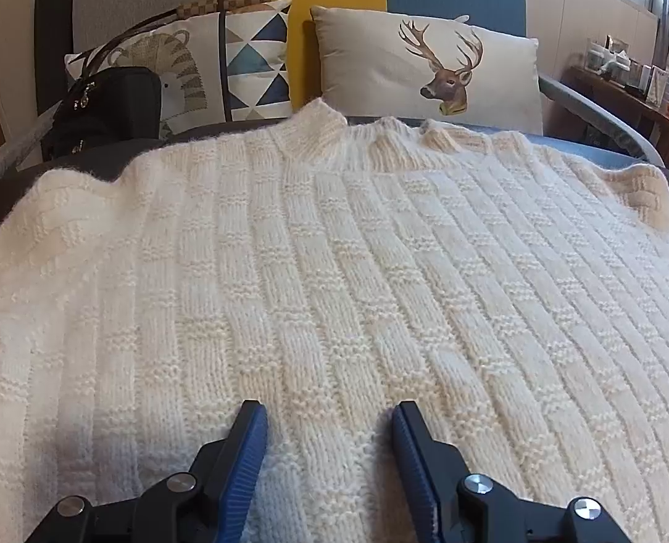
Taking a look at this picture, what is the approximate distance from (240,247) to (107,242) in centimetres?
7.9

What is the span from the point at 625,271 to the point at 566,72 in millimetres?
1286

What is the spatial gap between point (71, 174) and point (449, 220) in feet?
0.77

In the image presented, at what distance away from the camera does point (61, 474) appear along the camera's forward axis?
0.289 feet

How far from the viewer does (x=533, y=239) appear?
19.4cm

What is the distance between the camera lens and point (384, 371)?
0.13 m

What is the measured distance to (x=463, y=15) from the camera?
0.70 meters

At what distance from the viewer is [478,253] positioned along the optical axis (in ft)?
0.60

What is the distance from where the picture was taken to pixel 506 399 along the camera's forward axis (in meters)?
0.12

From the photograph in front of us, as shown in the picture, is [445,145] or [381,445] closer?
[381,445]

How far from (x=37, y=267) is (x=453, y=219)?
0.766ft

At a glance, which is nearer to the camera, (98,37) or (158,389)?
(158,389)

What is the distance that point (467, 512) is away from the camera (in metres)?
0.07

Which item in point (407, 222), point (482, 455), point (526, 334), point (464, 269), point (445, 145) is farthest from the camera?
point (445, 145)

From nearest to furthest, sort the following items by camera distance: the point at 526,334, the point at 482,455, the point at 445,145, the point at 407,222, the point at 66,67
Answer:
the point at 482,455, the point at 526,334, the point at 407,222, the point at 445,145, the point at 66,67

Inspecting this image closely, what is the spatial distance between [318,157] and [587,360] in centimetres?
19.7

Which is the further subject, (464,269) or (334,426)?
(464,269)

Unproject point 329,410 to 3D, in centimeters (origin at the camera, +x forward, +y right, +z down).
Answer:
(11.6, -0.1, 4.4)

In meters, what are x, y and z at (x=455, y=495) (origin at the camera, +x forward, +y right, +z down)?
(0.070, 0.027, 0.049)

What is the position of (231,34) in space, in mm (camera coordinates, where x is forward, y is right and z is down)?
(595, -187, -449)

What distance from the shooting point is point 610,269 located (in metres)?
0.18

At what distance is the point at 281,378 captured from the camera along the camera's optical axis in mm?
125

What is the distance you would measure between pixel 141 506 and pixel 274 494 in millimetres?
43
